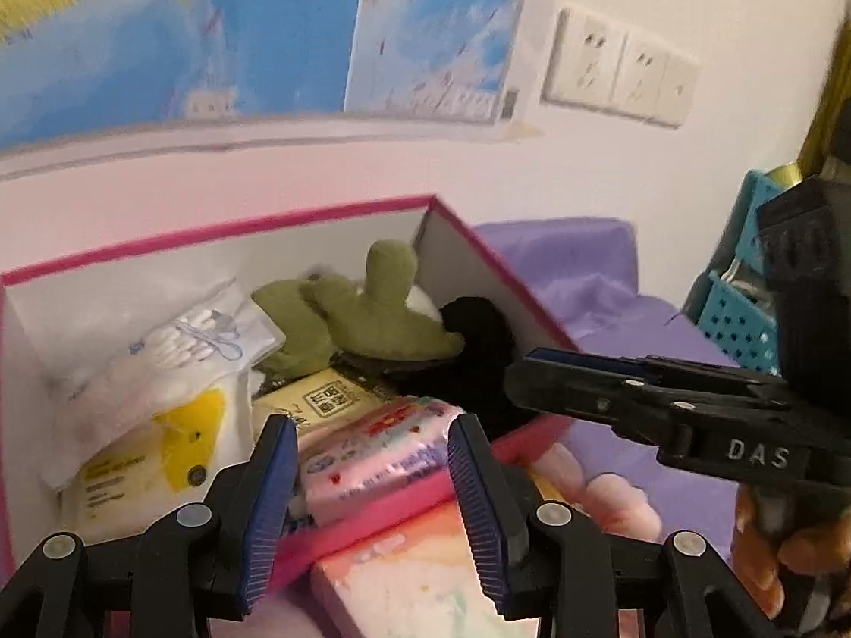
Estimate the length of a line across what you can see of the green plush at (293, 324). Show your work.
Physical span ≈ 5.8 cm
Opposite edges: (290, 280), (298, 378)
Apparent span = sqrt((298 - 290)^2 + (378 - 280)^2) = 98 px
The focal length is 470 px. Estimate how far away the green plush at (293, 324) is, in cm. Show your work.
Distance from the camera = focal length * physical span / apparent span = 470 * 5.8 / 98 = 27.8 cm
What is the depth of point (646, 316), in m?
0.425
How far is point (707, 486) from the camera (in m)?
0.265
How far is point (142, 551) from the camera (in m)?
0.063
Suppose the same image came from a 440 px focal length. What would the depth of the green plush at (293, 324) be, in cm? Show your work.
Distance from the camera = focal length * physical span / apparent span = 440 * 5.8 / 98 = 26.0 cm
